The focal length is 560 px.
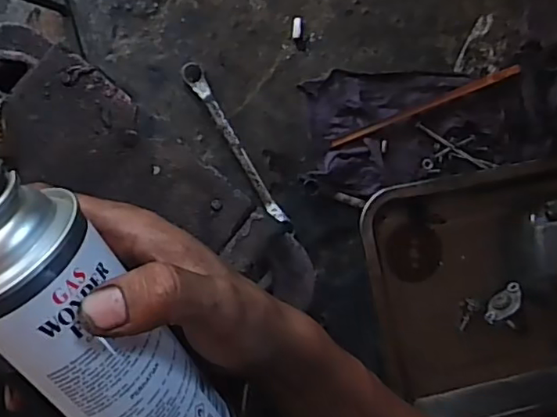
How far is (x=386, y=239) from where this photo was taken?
606mm

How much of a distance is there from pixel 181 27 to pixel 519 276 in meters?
0.461

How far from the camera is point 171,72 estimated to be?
0.621m

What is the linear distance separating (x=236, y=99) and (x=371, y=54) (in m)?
0.159

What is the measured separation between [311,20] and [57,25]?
0.281m

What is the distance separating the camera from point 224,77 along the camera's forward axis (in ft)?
2.051

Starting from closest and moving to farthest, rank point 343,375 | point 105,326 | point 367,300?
point 105,326
point 343,375
point 367,300

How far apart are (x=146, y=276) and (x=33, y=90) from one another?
0.180 meters

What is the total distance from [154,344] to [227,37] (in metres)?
0.462

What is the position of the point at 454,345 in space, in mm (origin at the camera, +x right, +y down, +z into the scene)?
(191, 150, 626)

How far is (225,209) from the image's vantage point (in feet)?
1.077

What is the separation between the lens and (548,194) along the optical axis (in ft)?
1.939

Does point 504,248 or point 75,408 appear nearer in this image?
point 75,408

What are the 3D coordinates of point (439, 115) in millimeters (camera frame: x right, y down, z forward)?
(176, -102, 621)

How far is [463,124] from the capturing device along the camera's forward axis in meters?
0.621

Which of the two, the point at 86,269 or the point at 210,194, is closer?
the point at 86,269

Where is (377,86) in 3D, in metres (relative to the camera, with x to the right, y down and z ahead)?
(0.110, -0.137, 0.632)

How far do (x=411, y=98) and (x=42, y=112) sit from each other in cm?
41.9

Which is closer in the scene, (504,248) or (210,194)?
(210,194)

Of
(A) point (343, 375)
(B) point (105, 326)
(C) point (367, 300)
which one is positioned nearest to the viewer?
(B) point (105, 326)

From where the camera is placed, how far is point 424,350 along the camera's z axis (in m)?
0.615

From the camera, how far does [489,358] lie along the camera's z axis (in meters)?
0.634

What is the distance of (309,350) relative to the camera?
0.299 meters
